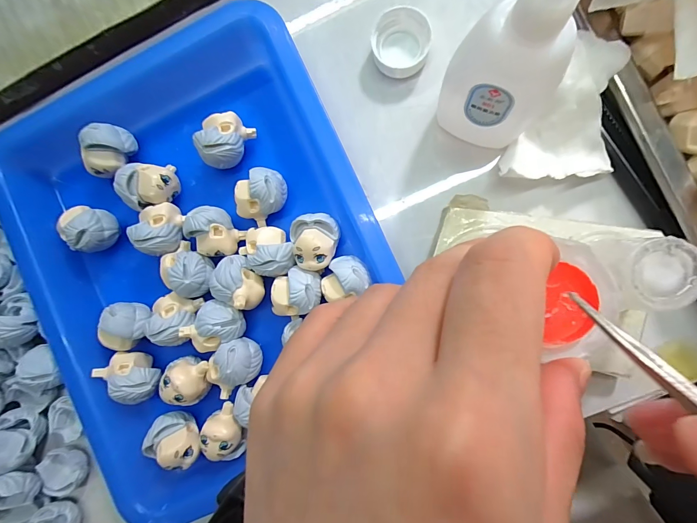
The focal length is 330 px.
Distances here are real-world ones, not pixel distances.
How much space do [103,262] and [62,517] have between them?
14.0 cm

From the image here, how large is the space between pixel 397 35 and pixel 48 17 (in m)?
0.203

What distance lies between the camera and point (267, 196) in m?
0.158

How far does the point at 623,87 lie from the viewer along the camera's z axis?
0.146 meters

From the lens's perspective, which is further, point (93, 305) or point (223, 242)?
point (93, 305)

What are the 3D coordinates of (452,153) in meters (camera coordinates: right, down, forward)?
(0.056, -0.057, 0.173)

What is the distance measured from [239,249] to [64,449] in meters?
0.150

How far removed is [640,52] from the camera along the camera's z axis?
0.490 feet

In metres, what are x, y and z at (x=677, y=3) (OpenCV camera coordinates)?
(0.132, -0.103, 0.128)

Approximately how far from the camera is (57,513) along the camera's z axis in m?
0.178

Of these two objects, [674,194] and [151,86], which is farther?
[151,86]

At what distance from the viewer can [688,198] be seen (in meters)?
0.143

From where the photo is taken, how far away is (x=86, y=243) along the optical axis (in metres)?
0.171

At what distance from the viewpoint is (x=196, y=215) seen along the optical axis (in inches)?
6.29

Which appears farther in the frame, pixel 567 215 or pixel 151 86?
pixel 151 86

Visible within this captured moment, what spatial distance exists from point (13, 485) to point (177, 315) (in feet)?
0.383

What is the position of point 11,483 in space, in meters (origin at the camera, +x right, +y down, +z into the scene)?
(-0.167, 0.110, 0.164)

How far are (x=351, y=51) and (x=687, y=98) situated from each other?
0.529ft

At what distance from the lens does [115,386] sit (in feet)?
0.525

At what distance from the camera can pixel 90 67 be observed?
19.3 centimetres

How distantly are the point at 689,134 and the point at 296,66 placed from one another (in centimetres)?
18.4
